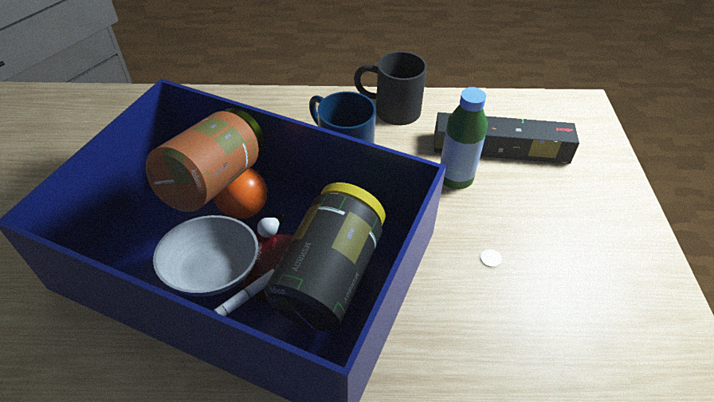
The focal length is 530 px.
Q: Is the coin at (491, 258) less than 40 cm away from where the picture was taken? Yes or no?
A: no
Q: Which is closest to the camera between the spot at pixel (131, 31) and the bulb at (270, 226)?
A: The closer one is the bulb at (270, 226).
Q: How much further from the camera does the spot at pixel (653, 282) appear to be than the jar at (204, 159), in centimeters?
A: About 9.0 cm further away.
Q: Camera-wise, the spot at pixel (390, 179) or the spot at pixel (448, 96), which is closer?
A: That's the spot at pixel (390, 179).
Q: Tell me the distance from the viewpoint to the bowl at (205, 255). Use centimeters.
A: 61.5 cm, roughly.
Q: Estimate the true distance between the bowl at (205, 255) and the jar at (204, 159). Use centimeters.
A: About 13.5 cm, straight-line.
Q: What's the distance to the spot at pixel (357, 205) from the camera position, in centimeters?
A: Approximately 54.5 cm.
